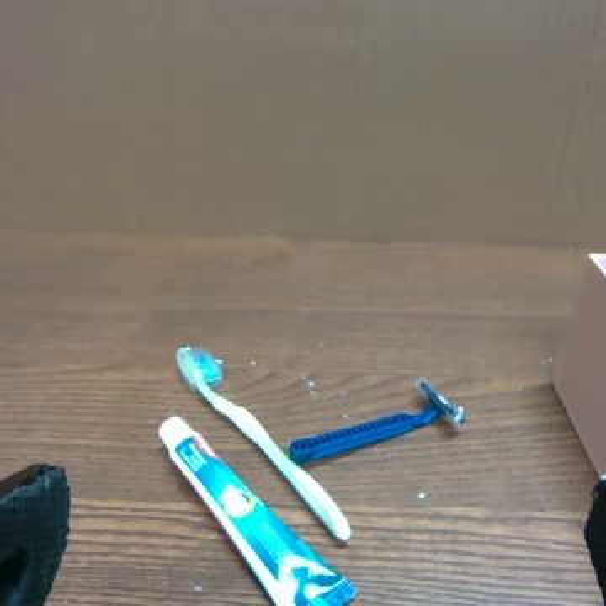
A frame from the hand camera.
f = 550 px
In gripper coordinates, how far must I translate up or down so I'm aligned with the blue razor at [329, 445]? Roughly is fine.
15 centimeters down
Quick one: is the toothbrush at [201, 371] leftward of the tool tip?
Yes
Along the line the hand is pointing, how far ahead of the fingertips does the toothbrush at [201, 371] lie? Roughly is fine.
25 centimeters
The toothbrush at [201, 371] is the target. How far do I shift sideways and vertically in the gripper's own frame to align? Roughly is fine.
9 centimeters left, 14 centimeters down
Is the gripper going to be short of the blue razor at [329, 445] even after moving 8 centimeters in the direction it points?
Yes
